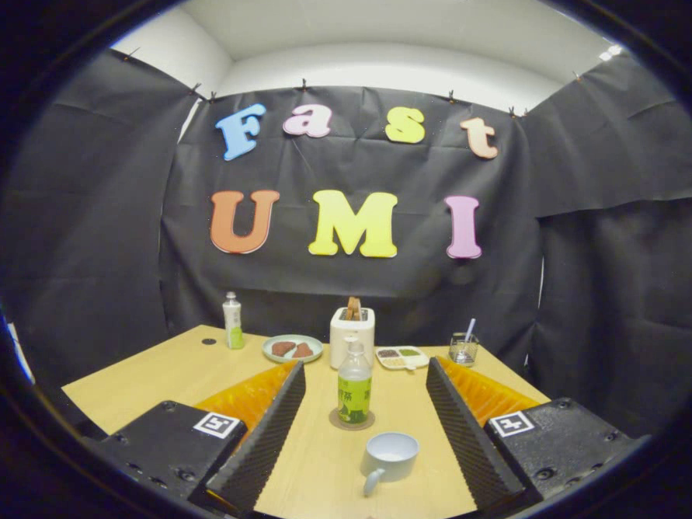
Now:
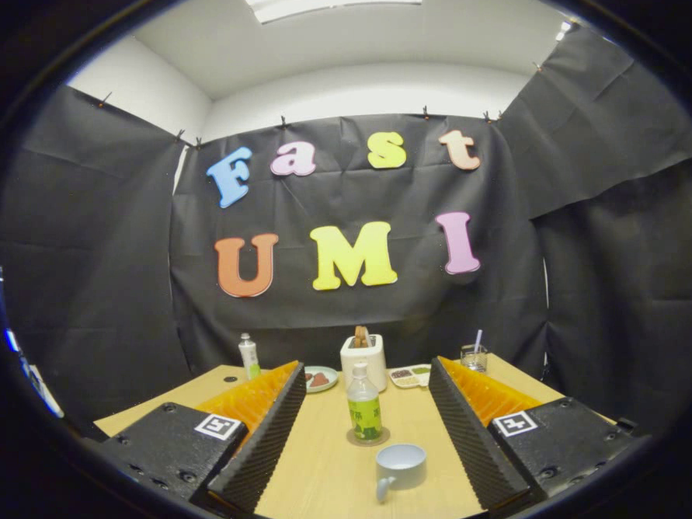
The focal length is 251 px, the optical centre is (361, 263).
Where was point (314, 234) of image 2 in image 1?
[317, 196]
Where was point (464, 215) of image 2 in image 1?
[474, 201]
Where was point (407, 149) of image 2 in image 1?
[426, 127]
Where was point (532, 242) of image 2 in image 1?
[535, 240]
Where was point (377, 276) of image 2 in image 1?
[376, 248]
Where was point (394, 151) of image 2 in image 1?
[413, 127]
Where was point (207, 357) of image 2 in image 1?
[187, 314]
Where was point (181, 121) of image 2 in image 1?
[199, 76]
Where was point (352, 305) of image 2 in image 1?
[347, 275]
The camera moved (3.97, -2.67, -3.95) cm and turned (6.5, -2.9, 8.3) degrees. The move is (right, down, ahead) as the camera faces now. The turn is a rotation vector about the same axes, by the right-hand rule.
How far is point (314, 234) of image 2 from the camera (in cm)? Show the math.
Match in image 1: (317, 196)
Lens distortion: too large to triangulate
Depth ≈ 104.3 cm
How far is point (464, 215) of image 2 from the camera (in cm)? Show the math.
Match in image 1: (474, 201)
Lens distortion: too large to triangulate
Depth ≈ 104.0 cm
